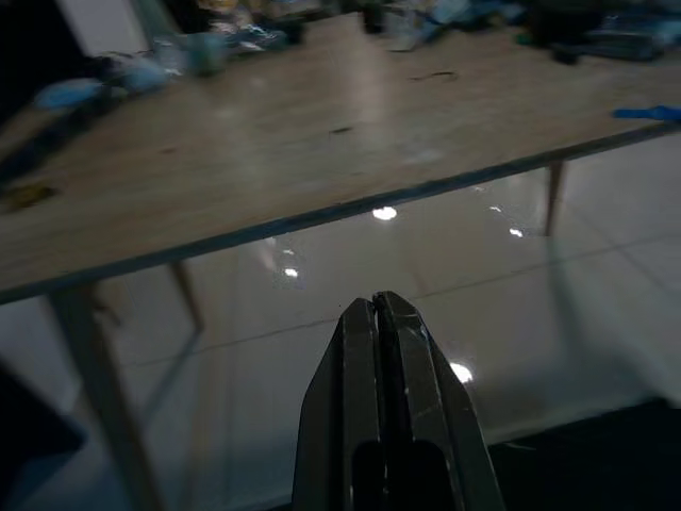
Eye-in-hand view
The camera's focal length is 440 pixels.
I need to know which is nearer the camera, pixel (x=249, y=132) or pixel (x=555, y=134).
pixel (x=555, y=134)
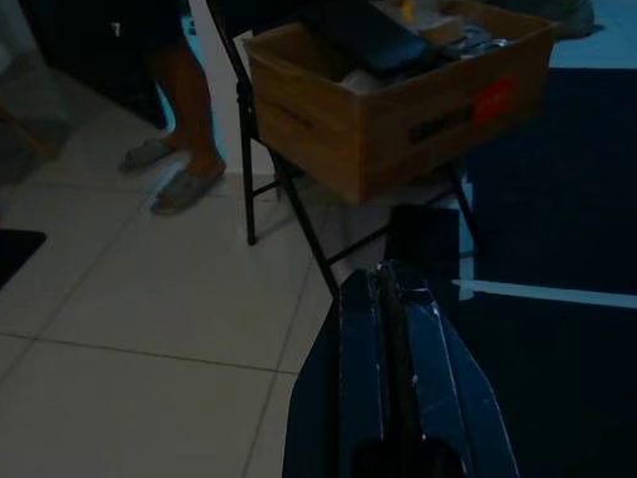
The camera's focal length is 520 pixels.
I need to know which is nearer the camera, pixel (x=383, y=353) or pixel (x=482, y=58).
pixel (x=383, y=353)
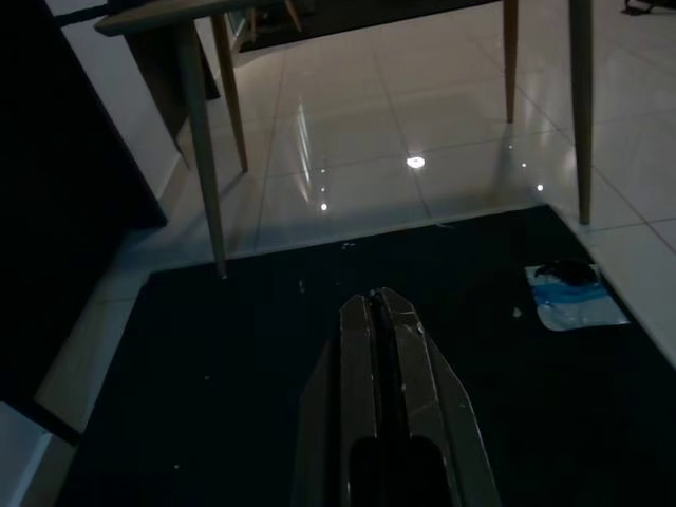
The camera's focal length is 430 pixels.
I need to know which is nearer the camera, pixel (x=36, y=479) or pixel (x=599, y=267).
pixel (x=36, y=479)
